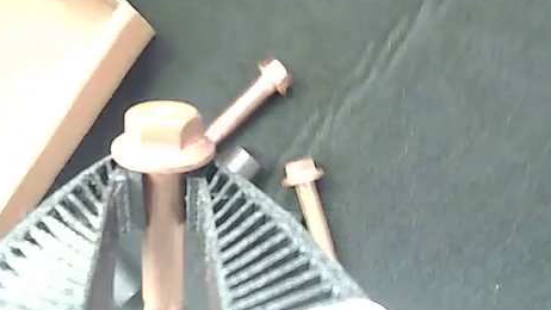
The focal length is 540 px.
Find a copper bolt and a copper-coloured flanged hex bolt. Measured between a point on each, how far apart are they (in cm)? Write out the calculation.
Copper bolt: pixel (273, 79), depth: about 27.2 cm
Copper-coloured flanged hex bolt: pixel (303, 174), depth: about 26.3 cm
Gap in the image plane: about 4.9 cm
Depth gap = 27.2 - 26.3 = 0.9 cm
Total distance = sqrt(gap in the image plane^2 + depth gap^2) = sqrt(4.9^2 + 0.9^2) = 5.0 cm
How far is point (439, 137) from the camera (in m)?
0.274
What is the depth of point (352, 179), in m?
0.274
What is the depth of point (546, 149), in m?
0.267
